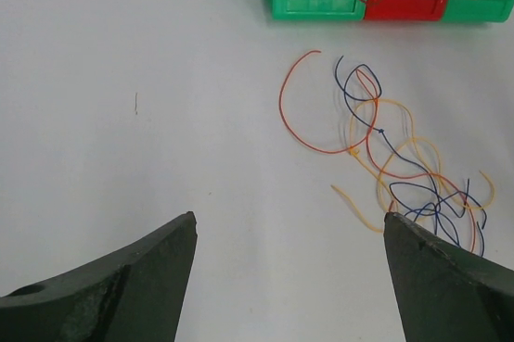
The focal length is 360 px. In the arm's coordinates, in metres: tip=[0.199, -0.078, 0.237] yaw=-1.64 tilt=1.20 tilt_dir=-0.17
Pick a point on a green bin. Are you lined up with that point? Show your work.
Green bin: at (314, 2)
Spot straight below the gripper: (234, 260)
Offset right in the image ≈ 0.077 m
Offset up in the image ≈ 0.299 m
Image right, in the arm's axes = (cos(yaw), sin(yaw)) = (cos(-1.64), sin(-1.64)) = (-0.069, -0.998)
Image up, in the arm's axes = (-sin(yaw), cos(yaw)) = (0.998, -0.069)
Move = offset right * image right + offset up * image up = 0.077 * (-0.069, -0.998) + 0.299 * (0.998, -0.069) = (0.293, -0.097) m
Target = tip + move = (0.199, -0.078) + (0.293, -0.097) = (0.492, -0.175) m
Length of the move = sqrt(0.293^2 + (-0.097)^2) = 0.309 m
Lined up (within 0.02 m)? 0.309 >= 0.02, so no
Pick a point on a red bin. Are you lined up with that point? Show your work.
Red bin: at (408, 2)
Spot straight below the gripper: (234, 260)
Offset right in the image ≈ 0.206 m
Offset up in the image ≈ 0.328 m
Image right, in the arm's axes = (cos(yaw), sin(yaw)) = (cos(-1.64), sin(-1.64)) = (-0.069, -0.998)
Image up, in the arm's axes = (-sin(yaw), cos(yaw)) = (0.998, -0.069)
Move = offset right * image right + offset up * image up = 0.206 * (-0.069, -0.998) + 0.328 * (0.998, -0.069) = (0.313, -0.228) m
Target = tip + move = (0.199, -0.078) + (0.313, -0.228) = (0.512, -0.306) m
Length of the move = sqrt(0.313^2 + (-0.228)^2) = 0.387 m
Lined up (within 0.02 m)? 0.387 >= 0.02, so no
